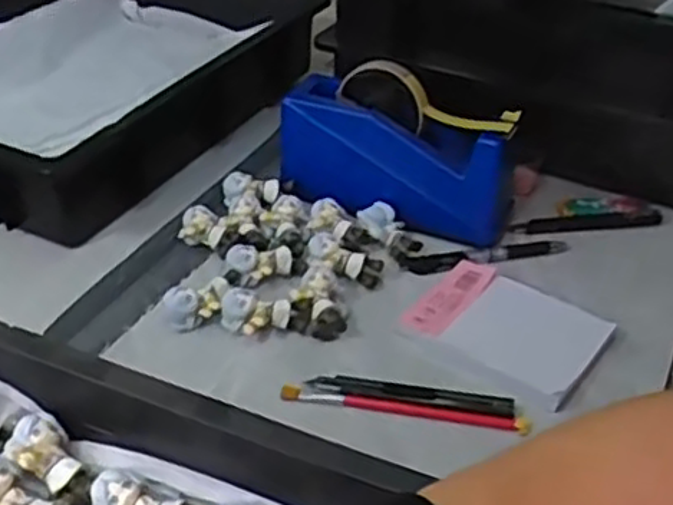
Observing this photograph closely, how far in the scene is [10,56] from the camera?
85.8cm

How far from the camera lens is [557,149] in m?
0.69

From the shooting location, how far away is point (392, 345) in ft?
1.98

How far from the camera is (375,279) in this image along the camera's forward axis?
2.146ft

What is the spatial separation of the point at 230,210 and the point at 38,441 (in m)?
0.29

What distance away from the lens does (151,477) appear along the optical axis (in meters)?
0.46

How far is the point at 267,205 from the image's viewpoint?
0.73m

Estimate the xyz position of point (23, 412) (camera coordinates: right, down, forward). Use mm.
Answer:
(-183, 94, 496)

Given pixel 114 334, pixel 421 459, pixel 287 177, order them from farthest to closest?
pixel 287 177 → pixel 114 334 → pixel 421 459

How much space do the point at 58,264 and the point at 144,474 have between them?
0.30 meters

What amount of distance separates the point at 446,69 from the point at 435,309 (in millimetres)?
218

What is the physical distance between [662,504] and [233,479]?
0.741ft

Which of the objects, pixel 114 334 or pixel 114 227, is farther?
pixel 114 227

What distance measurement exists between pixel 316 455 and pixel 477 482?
114mm

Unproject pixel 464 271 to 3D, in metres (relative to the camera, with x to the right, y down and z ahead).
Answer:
(0.097, 0.015, 0.645)

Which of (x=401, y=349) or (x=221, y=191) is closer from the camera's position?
(x=401, y=349)

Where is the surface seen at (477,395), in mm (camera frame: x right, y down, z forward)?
(93, 94, 559)

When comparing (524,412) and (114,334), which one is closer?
(524,412)

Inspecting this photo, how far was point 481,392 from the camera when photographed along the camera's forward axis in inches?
22.35

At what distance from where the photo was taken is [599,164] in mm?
685

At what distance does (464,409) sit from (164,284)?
0.26m

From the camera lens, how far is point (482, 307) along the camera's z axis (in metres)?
0.61

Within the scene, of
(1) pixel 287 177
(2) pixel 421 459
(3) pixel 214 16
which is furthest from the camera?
(3) pixel 214 16
